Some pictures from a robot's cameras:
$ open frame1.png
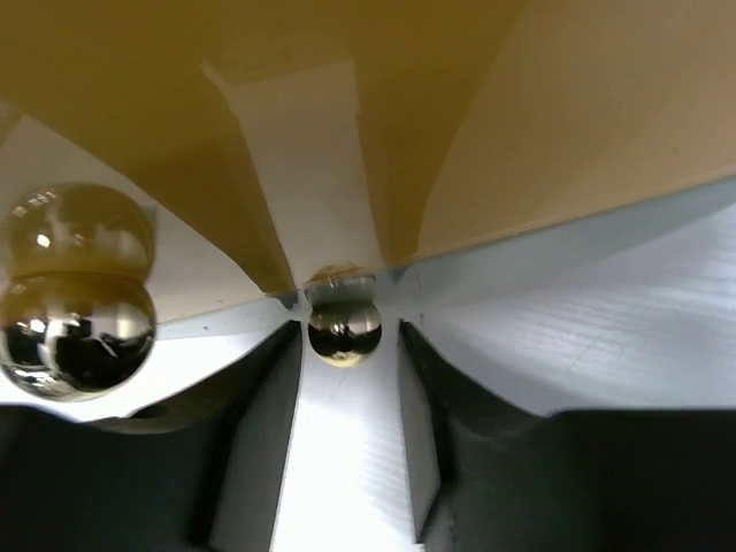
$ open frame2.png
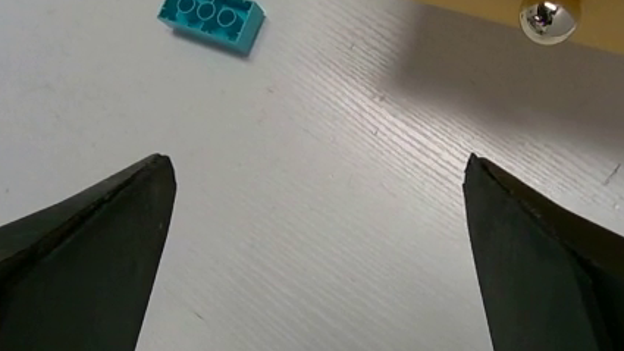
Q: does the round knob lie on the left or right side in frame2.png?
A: right
